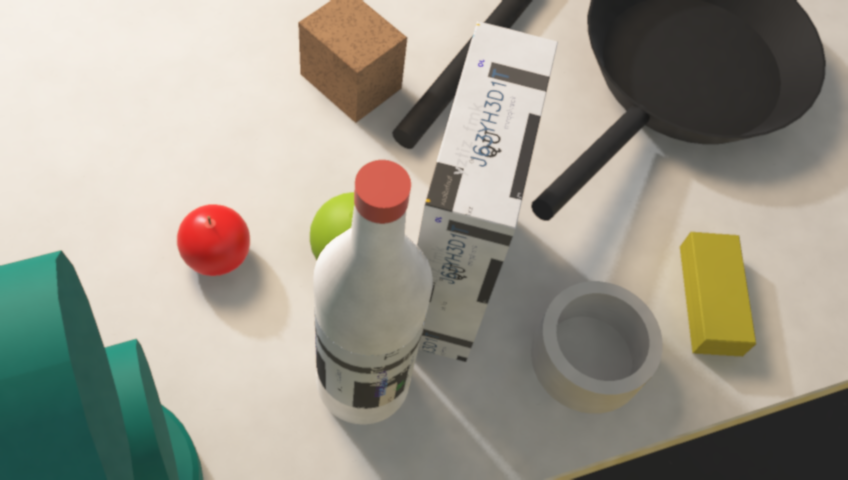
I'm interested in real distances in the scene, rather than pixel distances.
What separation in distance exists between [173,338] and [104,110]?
242 mm

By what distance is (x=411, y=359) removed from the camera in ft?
2.112

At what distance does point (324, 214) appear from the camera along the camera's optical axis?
74.2 centimetres

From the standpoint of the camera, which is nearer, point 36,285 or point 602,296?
point 36,285

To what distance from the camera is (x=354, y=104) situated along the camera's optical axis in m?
0.839

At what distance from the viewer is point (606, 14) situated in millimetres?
936

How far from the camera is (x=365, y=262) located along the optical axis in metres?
0.527

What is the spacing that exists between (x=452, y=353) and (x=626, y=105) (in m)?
0.311

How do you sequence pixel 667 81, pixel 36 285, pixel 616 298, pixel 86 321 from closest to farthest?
pixel 36 285 → pixel 86 321 → pixel 616 298 → pixel 667 81

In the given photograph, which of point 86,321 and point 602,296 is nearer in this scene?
point 86,321

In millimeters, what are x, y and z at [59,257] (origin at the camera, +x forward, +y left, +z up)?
(349, 140, -7)

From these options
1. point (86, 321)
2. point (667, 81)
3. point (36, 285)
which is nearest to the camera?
point (36, 285)

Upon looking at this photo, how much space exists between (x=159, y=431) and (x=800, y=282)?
57.5 cm

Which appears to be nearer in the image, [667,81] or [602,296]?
[602,296]

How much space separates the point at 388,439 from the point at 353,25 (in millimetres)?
368

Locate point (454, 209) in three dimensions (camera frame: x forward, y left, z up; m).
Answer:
(0.559, -0.019, 0.019)

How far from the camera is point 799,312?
810 mm

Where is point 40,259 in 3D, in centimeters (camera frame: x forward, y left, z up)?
(34.6, 14.6, -0.7)

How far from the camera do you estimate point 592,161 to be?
0.791 metres

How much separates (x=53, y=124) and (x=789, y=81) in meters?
0.718

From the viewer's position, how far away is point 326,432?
2.356 ft

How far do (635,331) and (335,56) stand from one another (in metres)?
0.353

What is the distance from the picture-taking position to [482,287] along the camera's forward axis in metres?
0.635
